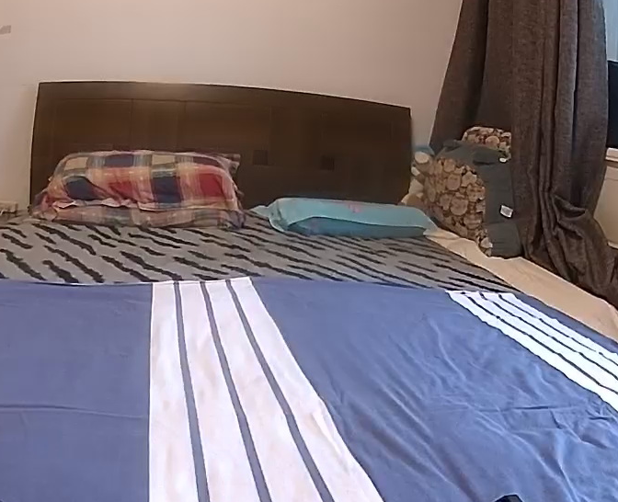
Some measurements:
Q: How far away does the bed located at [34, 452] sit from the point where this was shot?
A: Around 0.47 m.
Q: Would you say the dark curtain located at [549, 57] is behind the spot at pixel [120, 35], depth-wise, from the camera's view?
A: no
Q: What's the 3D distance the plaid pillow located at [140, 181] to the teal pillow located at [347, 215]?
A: roughly 0.68 m
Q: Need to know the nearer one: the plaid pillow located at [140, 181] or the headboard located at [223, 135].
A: The plaid pillow is closest.
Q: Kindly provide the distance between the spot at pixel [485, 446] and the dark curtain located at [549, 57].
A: Somewhere around 1.50 m.
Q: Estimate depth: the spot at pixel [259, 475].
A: I'd estimate 0.49 m.
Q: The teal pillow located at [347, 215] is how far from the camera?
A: The camera is 1.89 m from the teal pillow located at [347, 215].
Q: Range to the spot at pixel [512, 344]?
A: It's 0.97 m away.
